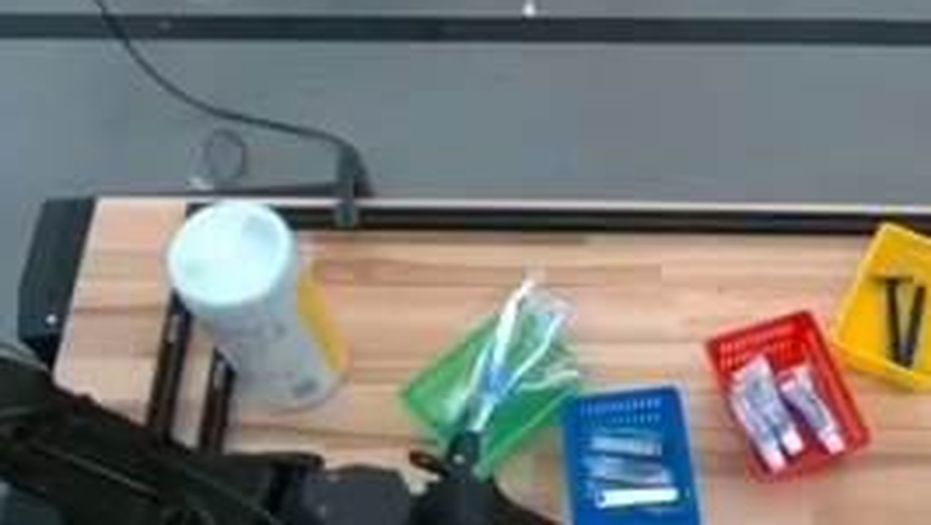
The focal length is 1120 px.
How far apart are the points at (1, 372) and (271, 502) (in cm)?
20.1
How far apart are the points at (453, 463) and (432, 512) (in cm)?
4.0
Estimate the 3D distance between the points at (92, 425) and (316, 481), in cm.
14.8
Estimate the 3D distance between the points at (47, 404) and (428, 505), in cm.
27.0
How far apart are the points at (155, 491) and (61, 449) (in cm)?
7.1
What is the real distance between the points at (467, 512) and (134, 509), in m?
0.290
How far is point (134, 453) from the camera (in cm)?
75.4
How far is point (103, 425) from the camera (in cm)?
74.0
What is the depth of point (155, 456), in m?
0.766
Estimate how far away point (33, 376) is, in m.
0.706
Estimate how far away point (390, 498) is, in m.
0.777
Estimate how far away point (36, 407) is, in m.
0.707
